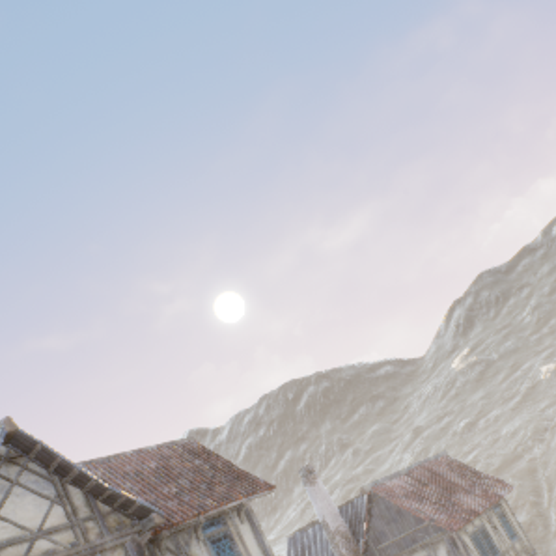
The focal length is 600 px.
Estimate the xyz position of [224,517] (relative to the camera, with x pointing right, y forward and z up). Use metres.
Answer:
(-1.52, 16.14, -6.87)

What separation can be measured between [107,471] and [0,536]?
5.45 m

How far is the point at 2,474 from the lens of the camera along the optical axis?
40.6ft

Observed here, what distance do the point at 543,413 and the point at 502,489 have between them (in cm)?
4700

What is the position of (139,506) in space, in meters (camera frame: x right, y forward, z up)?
(-3.17, 13.15, -5.27)

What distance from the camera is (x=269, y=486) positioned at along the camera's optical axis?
17497 mm

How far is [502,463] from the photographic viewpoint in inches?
2352

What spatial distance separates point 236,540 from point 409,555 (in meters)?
9.15

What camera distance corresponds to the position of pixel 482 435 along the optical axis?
72432 millimetres

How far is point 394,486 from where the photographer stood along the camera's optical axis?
23.1 m

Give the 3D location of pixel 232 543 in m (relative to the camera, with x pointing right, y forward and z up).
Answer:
(-1.30, 15.76, -7.50)

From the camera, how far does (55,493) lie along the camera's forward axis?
41.8 feet

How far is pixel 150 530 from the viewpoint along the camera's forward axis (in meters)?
13.4

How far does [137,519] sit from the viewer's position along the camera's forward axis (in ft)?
43.8

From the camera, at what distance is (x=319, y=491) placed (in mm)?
24027

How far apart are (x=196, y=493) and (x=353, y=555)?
9.79 metres
